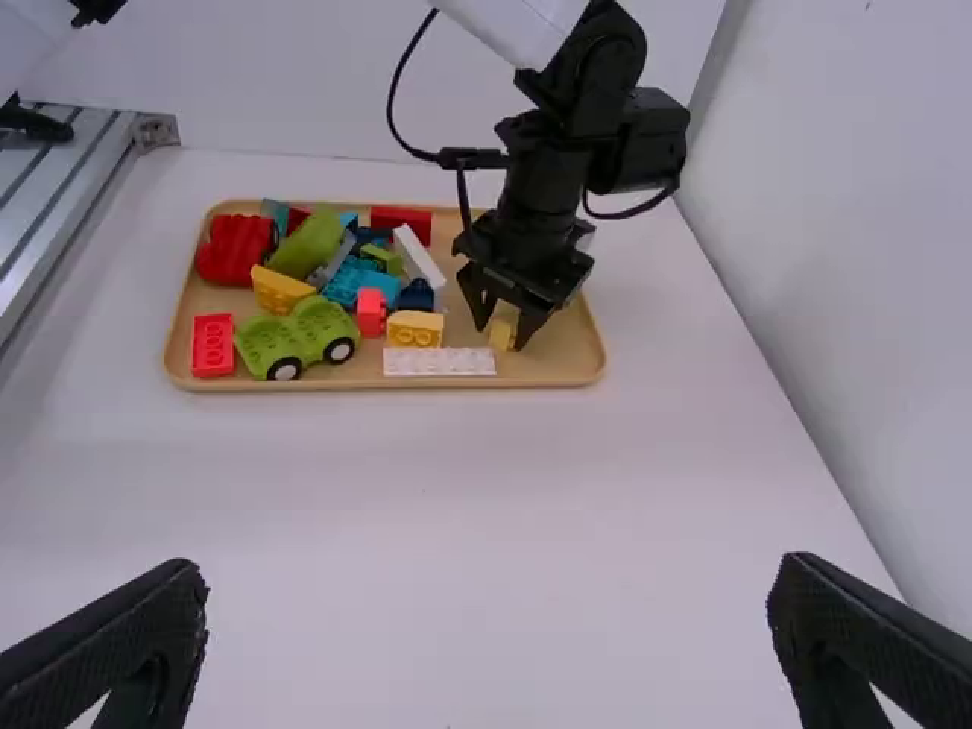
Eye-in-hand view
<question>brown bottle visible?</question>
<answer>no</answer>
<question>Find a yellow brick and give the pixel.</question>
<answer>x=413, y=328</answer>
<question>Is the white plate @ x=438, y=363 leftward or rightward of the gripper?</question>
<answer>left</answer>
